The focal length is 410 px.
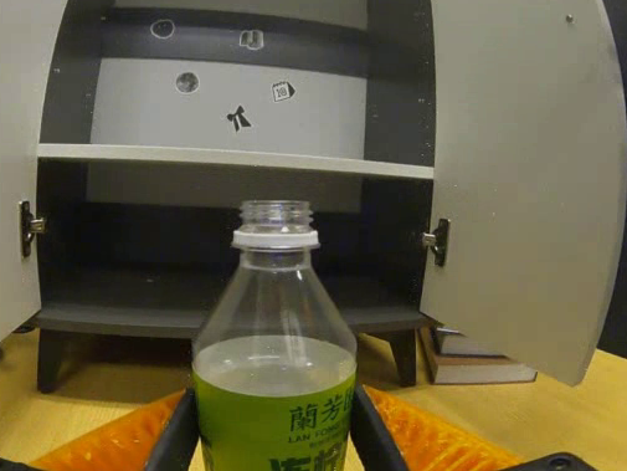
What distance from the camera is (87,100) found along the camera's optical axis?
50.1 centimetres

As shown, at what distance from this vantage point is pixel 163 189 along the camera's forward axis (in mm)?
572

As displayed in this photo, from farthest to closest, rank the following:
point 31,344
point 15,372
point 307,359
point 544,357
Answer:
point 31,344, point 15,372, point 544,357, point 307,359

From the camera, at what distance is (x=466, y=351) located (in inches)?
19.92

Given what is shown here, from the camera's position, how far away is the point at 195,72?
1.942 feet

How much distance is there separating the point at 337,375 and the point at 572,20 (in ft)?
1.130

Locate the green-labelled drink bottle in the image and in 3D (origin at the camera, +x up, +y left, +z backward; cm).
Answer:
[275, 411], at (-6.0, 1.0, -10.8)

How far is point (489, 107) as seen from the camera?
0.357 m

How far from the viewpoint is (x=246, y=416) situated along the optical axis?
0.357 feet

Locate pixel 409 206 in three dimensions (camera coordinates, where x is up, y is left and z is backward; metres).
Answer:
(0.042, -0.127, -0.514)

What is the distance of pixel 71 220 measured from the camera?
0.460 m

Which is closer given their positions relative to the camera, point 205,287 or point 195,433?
point 195,433

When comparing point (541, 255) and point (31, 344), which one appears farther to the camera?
point (31, 344)

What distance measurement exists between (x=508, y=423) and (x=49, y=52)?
2.266 feet

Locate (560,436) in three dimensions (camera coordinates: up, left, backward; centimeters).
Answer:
(-27.4, -30.1, -34.8)

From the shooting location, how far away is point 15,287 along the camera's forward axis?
278 mm

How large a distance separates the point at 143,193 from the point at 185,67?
25.3 centimetres

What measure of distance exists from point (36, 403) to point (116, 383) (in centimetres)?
11.3
